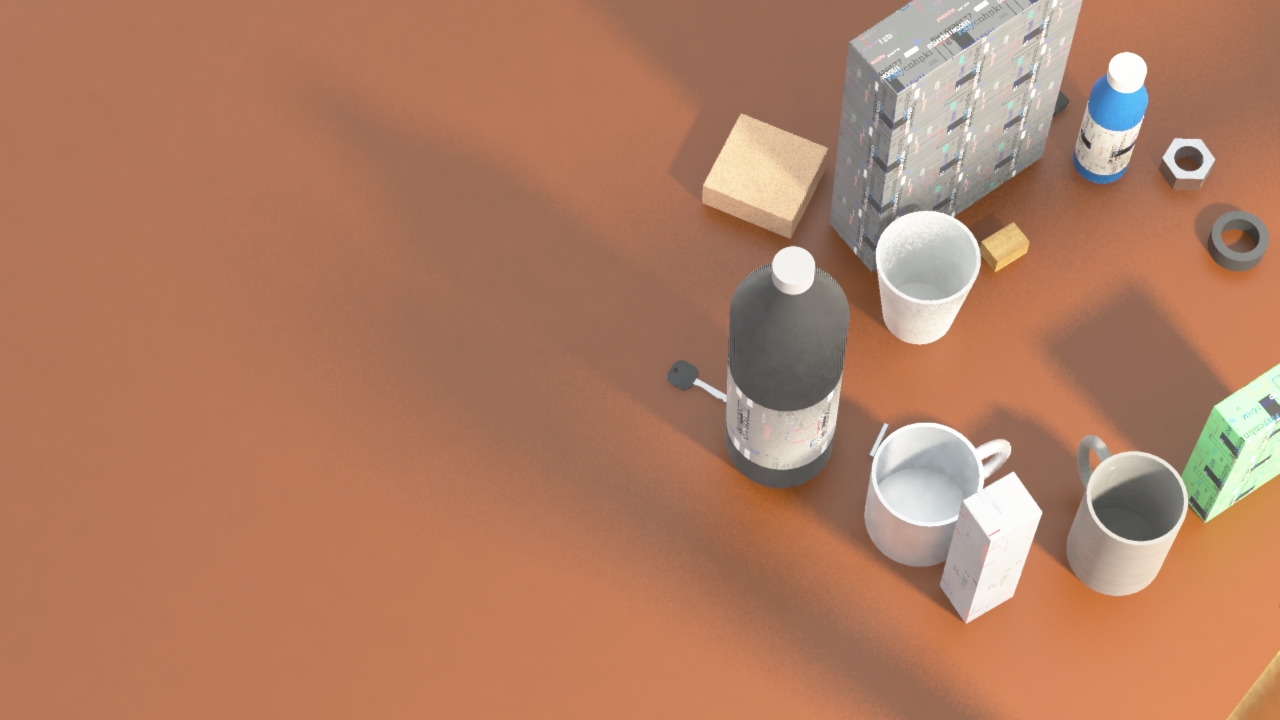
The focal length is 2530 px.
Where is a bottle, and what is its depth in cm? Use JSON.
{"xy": [785, 370], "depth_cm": 183.9}
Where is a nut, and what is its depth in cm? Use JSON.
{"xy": [1192, 153], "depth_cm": 215.8}
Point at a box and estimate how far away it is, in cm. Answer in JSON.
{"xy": [944, 108], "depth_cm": 194.2}
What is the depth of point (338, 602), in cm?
201.2
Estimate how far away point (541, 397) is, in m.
2.084
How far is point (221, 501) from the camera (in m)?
2.050
